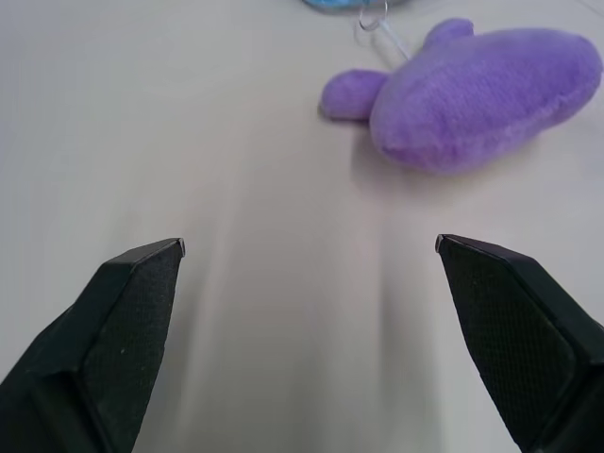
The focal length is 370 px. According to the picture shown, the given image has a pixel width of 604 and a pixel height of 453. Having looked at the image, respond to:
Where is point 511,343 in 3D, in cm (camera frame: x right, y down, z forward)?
(4.1, 2.2, 7.0)

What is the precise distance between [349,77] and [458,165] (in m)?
0.07

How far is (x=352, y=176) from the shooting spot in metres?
0.19

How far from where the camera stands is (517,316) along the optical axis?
6.8cm

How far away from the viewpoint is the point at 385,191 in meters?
0.18

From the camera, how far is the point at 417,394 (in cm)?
13.1

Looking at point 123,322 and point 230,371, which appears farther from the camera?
point 230,371

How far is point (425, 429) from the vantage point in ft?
0.41

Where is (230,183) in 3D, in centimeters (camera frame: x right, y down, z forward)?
(-3.3, -2.2, 18.9)

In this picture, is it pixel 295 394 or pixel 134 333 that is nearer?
pixel 134 333

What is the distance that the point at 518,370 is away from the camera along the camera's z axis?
68 mm

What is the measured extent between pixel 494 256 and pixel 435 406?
7.6 centimetres

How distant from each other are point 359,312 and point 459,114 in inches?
3.47

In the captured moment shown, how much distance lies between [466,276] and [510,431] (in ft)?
0.11

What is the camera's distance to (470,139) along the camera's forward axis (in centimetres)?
14.9

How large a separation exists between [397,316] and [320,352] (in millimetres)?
33

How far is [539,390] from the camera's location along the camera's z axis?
6.3 centimetres

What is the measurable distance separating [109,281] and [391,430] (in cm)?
10.6

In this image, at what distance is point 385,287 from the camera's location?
0.15 metres

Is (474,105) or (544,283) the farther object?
(474,105)

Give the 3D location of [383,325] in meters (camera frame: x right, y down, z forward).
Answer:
(0.034, 0.039, 0.145)
